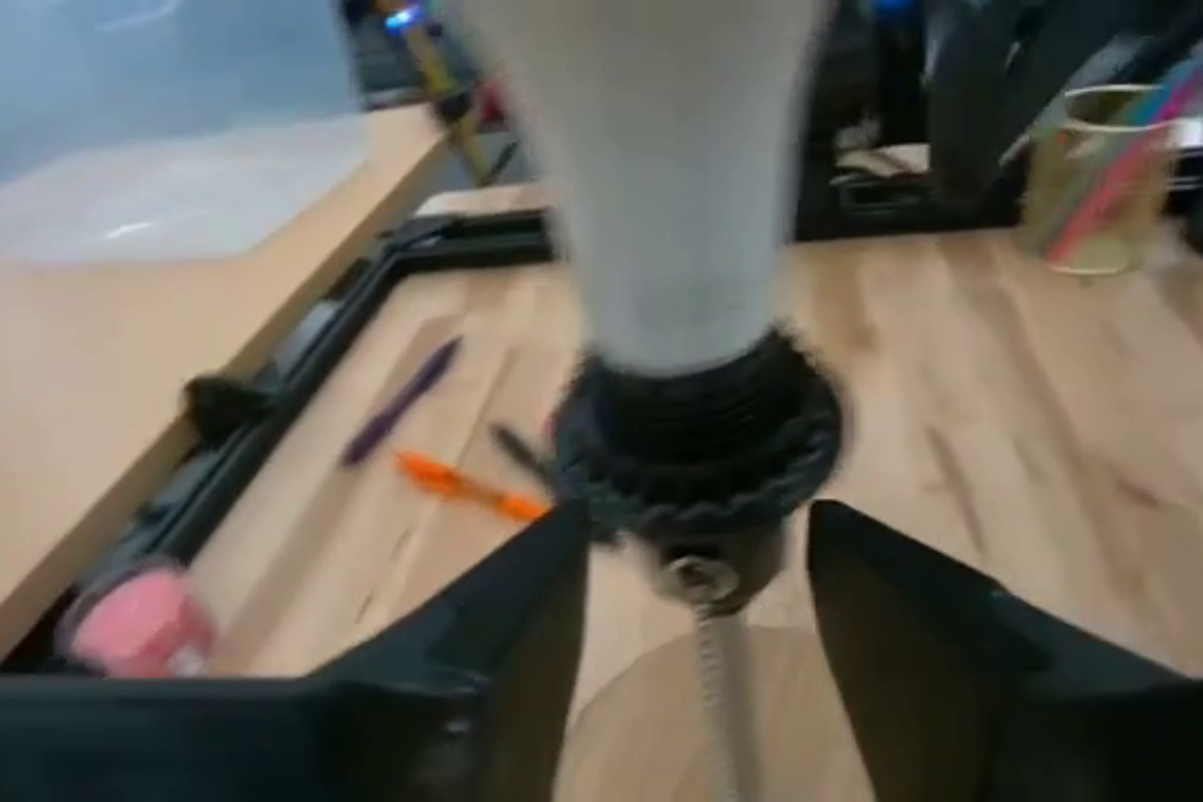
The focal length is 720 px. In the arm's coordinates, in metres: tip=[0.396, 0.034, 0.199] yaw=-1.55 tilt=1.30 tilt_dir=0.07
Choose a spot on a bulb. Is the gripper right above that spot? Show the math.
Bulb: pixel (718, 56)
Where the gripper would land: (710, 533)
Gap right in the image ≈ 0.008 m
Gap up in the image ≈ 0.003 m
Image right, in the arm's axes = (cos(yaw), sin(yaw)) = (cos(-1.55), sin(-1.55)) = (0.021, -1.000)
Image up, in the arm's axes = (-sin(yaw), cos(yaw)) = (1.000, 0.021)
Move = gap right × image right + gap up × image up = 0.008 × (0.021, -1.000) + 0.003 × (1.000, 0.021) = (0.003, -0.008) m
Target = tip + move = (0.396, 0.034) + (0.003, -0.008) = (0.399, 0.026) m
Distance to move = √(0.003² + (-0.008)²) = 0.009 m
Lined up (within 0.02 m)? 0.009 < 0.02, so yes
